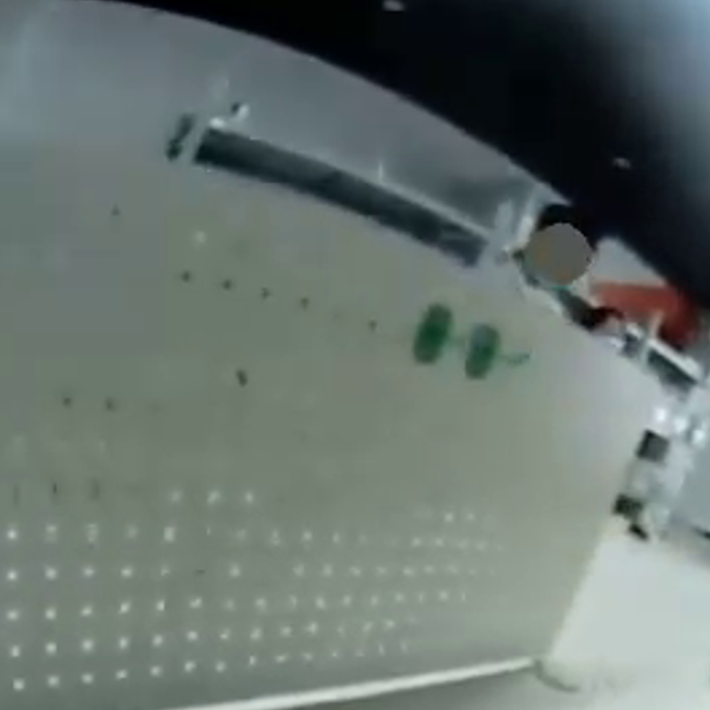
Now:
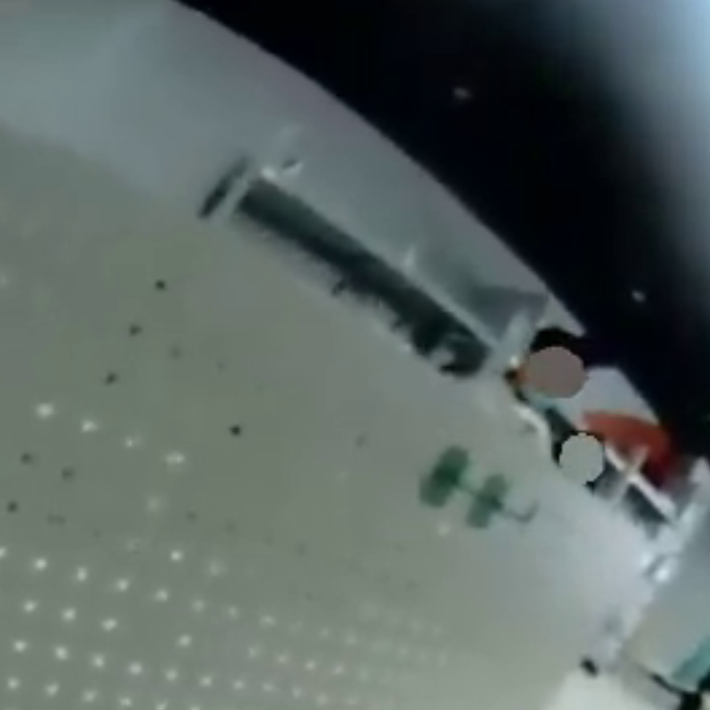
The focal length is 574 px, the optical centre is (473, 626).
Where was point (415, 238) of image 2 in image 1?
[381, 148]
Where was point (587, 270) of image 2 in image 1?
[565, 148]
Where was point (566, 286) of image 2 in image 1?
[548, 170]
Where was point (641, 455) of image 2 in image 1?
[657, 320]
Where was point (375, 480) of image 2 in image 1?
[374, 352]
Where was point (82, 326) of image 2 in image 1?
[62, 273]
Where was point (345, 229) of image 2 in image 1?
[309, 156]
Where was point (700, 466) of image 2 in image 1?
out of view
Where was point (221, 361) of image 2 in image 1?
[202, 271]
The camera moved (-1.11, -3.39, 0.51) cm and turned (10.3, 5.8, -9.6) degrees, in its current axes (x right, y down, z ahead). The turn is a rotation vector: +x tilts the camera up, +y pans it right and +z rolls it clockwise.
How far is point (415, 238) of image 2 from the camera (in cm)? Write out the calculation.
Match in image 1: (381, 148)
Lens distortion: too large to triangulate
Depth by eye ≈ 257.4 cm
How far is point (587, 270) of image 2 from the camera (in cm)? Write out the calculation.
Match in image 1: (565, 148)
Lens distortion: too large to triangulate
Depth by eye ≈ 297.2 cm
